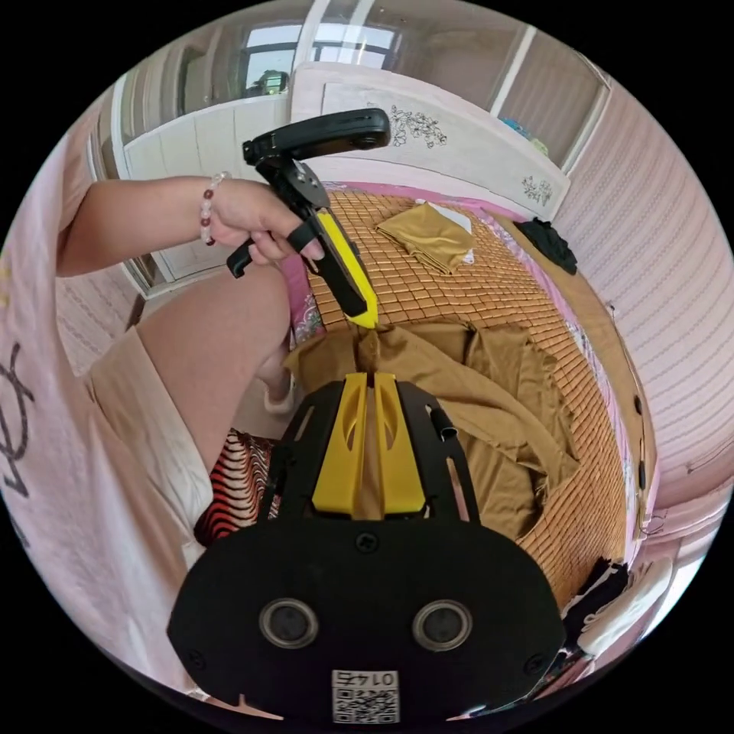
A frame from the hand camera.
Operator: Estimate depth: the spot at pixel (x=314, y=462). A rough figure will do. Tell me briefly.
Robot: Roughly 70 millimeters.
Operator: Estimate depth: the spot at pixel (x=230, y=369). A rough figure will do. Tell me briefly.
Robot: Roughly 273 millimeters.
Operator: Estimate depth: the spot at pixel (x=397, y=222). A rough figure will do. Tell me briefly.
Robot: Roughly 552 millimeters.
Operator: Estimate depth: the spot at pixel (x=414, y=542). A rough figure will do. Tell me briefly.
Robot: Roughly 43 millimeters.
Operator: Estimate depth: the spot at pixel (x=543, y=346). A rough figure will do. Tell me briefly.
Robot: Roughly 514 millimeters.
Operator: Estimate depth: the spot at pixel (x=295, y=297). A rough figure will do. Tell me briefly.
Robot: Roughly 419 millimeters.
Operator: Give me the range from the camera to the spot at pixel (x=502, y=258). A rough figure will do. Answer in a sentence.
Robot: It's roughly 687 millimeters from the lens.
